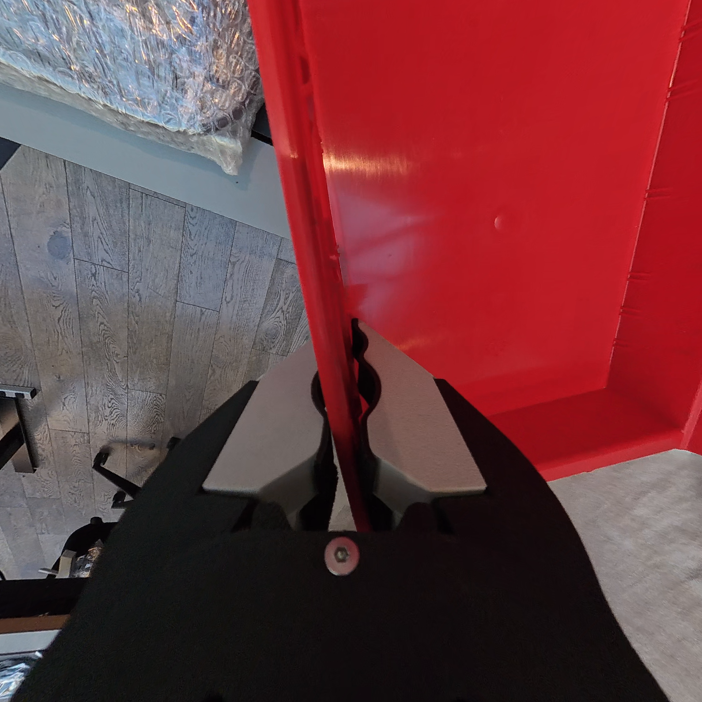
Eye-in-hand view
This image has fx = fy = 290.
[INFO] depth reading for the spot at (x=608, y=550) (cm): 22.9
[INFO] distance from camera to the spot at (x=568, y=102) (cm): 14.6
[INFO] closest to lens, the spot at (x=126, y=455) or the spot at (x=497, y=267): spot at (x=497, y=267)
[INFO] the spot at (x=572, y=46) vs the spot at (x=114, y=243) farther: spot at (x=114, y=243)
[INFO] range to the spot at (x=582, y=24) (cm): 13.6
